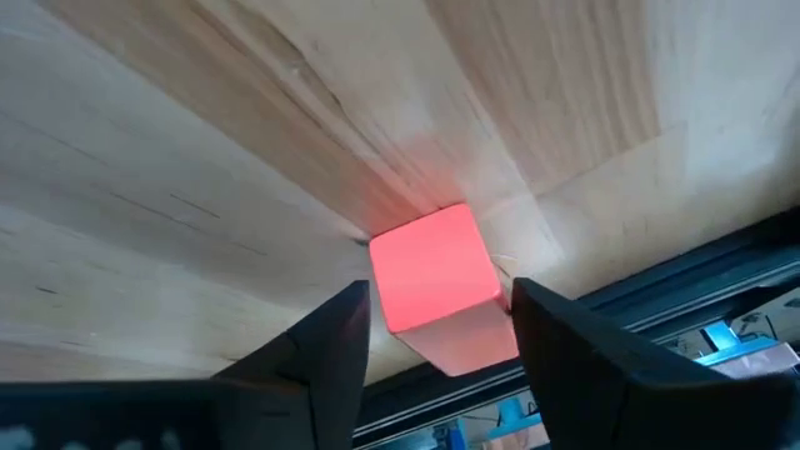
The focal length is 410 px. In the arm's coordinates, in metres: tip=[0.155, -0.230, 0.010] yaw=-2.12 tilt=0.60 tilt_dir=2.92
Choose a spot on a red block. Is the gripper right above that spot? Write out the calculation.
Red block: pixel (443, 299)
Spot straight below the gripper: (446, 294)
Offset right in the picture ≈ -0.003 m
Offset up in the picture ≈ 0.009 m
Picture right, in the arm's axes = (cos(yaw), sin(yaw)) = (cos(-2.12), sin(-2.12)) = (-0.522, -0.853)
Picture up, in the arm's axes = (-sin(yaw), cos(yaw)) = (0.853, -0.522)
Move = offset right × picture right + offset up × picture up = -0.003 × (-0.522, -0.853) + 0.009 × (0.853, -0.522) = (0.009, -0.002) m
New position = tip + move = (0.155, -0.230) + (0.009, -0.002) = (0.164, -0.232) m
Length of the move = √(0.009² + (-0.002)²) = 0.009 m
Lined up (within 0.02 m)? 0.009 < 0.02, so yes
